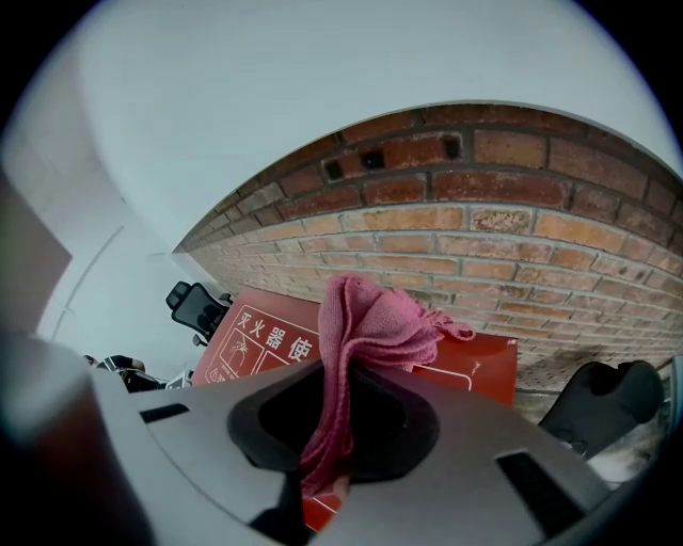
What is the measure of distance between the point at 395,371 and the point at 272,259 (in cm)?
66.8

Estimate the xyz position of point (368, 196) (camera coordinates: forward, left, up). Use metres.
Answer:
(0.279, -0.058, 0.161)

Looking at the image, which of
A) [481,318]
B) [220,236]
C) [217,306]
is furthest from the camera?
[217,306]

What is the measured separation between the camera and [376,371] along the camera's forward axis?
8.8cm

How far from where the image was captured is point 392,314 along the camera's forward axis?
11.2 cm

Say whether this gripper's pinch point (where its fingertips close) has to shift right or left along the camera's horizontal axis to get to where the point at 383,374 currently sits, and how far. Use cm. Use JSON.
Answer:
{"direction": "right", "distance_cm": 3.3}

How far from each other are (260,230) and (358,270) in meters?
0.367

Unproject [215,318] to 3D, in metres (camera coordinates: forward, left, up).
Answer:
(1.725, 1.546, -0.458)

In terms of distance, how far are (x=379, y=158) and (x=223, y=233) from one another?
782 mm

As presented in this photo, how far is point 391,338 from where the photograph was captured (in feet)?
0.352

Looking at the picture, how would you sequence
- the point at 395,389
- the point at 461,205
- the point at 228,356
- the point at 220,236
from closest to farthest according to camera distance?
the point at 395,389 → the point at 228,356 → the point at 461,205 → the point at 220,236

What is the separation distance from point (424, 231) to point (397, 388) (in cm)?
29.6

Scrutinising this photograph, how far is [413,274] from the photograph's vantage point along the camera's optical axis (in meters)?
0.379

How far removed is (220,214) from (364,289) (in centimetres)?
73.3

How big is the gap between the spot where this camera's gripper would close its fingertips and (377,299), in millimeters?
55

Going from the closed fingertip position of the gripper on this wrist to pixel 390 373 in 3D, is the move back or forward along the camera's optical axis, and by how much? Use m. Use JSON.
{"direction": "back", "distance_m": 0.022}

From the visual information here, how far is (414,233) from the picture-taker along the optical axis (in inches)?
11.58

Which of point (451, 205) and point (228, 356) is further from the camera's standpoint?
point (451, 205)

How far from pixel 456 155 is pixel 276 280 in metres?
0.845

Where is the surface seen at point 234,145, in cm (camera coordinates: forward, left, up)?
(14.2, 12.7, 16.8)

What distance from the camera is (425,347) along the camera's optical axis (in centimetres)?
11.1

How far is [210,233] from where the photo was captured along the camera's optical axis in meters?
0.756

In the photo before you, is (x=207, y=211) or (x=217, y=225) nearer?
(x=207, y=211)

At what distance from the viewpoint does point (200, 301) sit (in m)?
1.607

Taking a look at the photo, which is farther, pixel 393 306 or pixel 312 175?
pixel 312 175

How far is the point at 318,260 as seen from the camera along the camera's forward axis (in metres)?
0.517

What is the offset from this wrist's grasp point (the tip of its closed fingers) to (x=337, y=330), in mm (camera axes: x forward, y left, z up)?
(1, -7, 20)
